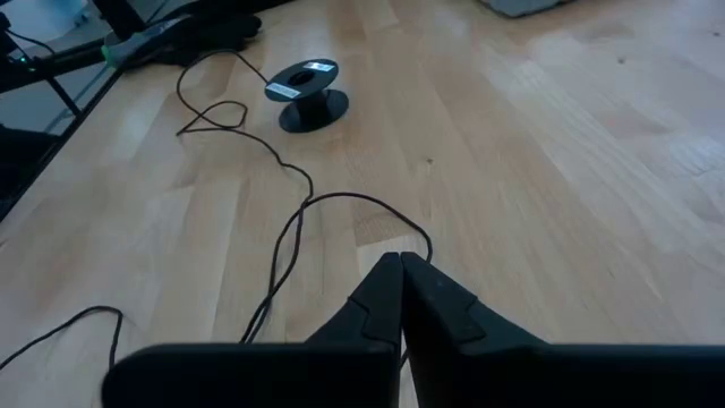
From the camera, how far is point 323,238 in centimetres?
23.4

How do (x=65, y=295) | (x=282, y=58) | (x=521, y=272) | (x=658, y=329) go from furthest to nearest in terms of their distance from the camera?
(x=282, y=58)
(x=65, y=295)
(x=521, y=272)
(x=658, y=329)

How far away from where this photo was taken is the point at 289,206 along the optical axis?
0.860 feet

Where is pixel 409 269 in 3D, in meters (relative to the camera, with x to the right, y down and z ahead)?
(0.011, 0.016, 0.092)

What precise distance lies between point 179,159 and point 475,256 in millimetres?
283

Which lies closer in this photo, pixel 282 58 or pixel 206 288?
pixel 206 288

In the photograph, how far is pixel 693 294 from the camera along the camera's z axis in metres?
0.16

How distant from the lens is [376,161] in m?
0.27

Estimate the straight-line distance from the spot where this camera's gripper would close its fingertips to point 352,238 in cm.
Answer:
12.1

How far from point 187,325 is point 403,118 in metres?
0.22

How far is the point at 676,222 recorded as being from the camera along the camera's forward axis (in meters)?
0.18

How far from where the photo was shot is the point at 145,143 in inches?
15.03

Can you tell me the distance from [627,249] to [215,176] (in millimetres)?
291

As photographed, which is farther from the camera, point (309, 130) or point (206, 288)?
point (309, 130)

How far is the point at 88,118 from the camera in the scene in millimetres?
464

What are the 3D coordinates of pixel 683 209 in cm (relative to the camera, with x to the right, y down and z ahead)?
(16.6, 0.2, 19.0)

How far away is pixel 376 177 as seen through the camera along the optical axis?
0.859ft

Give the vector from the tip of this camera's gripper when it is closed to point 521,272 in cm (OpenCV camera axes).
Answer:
(6.9, 1.6, 7.8)

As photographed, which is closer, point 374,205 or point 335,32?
point 374,205

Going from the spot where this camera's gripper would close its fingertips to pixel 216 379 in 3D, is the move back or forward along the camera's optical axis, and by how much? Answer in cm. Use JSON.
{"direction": "back", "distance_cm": 7.4}

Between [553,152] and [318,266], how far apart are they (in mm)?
167

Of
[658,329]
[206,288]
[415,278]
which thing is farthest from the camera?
[206,288]

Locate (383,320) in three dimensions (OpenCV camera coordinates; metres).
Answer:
(0.003, 0.021, 0.065)

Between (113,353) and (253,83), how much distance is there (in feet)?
1.01

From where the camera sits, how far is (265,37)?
1.678 feet

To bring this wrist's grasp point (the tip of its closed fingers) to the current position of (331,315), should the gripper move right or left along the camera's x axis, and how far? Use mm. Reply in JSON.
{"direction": "left", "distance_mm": 29}

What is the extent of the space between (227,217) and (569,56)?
30.9 cm
